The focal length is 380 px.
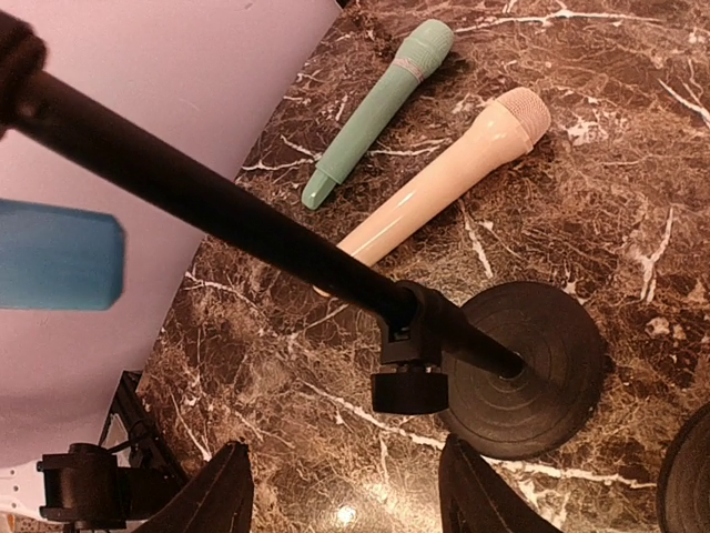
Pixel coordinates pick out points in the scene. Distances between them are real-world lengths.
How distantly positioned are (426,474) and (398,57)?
14.30 inches

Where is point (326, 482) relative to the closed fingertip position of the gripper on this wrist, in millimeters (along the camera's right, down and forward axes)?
(-15, 118, 176)

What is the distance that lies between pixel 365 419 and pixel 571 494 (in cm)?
15.9

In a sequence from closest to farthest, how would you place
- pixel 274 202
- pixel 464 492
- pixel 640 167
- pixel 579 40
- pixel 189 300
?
pixel 464 492
pixel 640 167
pixel 579 40
pixel 274 202
pixel 189 300

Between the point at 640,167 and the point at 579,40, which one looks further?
the point at 579,40

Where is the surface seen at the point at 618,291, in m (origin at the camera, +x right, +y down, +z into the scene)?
(0.176, 0.015, 0.201)

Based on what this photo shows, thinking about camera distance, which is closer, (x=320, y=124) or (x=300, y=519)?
(x=300, y=519)

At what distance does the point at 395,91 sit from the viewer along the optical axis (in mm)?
339

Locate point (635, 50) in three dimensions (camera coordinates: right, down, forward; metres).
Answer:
(0.260, -0.194, 0.232)

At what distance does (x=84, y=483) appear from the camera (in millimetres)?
257

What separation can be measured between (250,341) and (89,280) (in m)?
0.33

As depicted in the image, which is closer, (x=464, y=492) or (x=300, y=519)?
(x=464, y=492)

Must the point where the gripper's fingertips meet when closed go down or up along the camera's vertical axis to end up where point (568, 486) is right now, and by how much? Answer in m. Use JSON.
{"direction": "down", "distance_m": 0.082}

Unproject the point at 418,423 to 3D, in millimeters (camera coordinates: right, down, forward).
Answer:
(52, 109, 248)

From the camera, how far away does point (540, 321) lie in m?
0.21

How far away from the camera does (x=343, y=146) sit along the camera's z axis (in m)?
0.35

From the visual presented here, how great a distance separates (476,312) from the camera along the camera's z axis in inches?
9.55

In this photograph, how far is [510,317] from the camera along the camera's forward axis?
0.744 ft

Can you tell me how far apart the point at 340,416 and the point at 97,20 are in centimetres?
51.3

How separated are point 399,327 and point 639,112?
0.914 feet

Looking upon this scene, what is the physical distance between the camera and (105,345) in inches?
18.51

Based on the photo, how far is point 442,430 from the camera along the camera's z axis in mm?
238

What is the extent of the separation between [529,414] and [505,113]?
7.87 inches

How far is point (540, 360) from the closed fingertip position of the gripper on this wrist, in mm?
161

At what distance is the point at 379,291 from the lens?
104 millimetres

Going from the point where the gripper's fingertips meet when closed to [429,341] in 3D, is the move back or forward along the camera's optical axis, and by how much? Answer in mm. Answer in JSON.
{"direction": "forward", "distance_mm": 20}

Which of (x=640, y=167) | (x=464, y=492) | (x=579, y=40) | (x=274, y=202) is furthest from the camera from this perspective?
(x=274, y=202)
